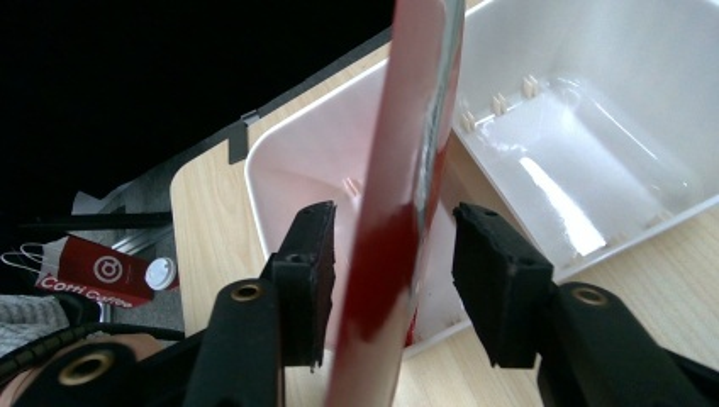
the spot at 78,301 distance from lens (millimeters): 296
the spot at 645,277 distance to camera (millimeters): 202
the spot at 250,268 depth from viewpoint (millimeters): 303
